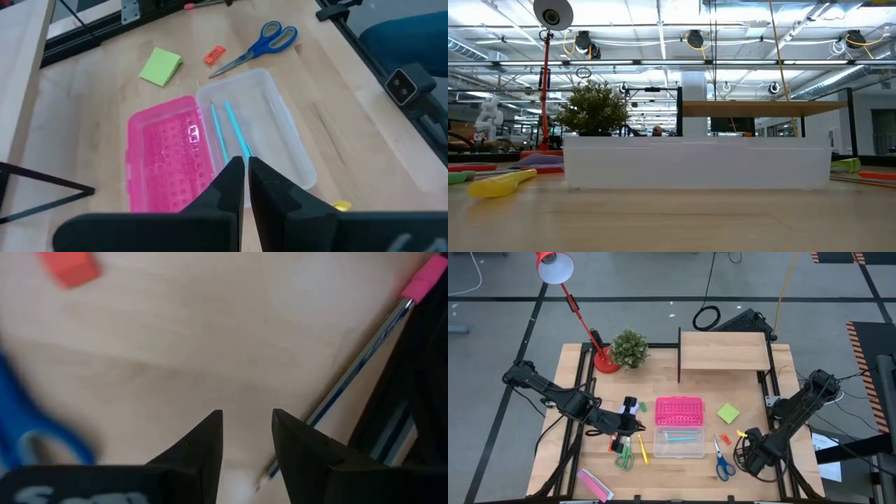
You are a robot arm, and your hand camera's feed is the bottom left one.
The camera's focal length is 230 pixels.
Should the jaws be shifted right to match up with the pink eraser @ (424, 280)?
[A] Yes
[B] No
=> [A] Yes
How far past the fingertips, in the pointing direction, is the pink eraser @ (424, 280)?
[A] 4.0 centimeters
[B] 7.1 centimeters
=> [A] 4.0 centimeters
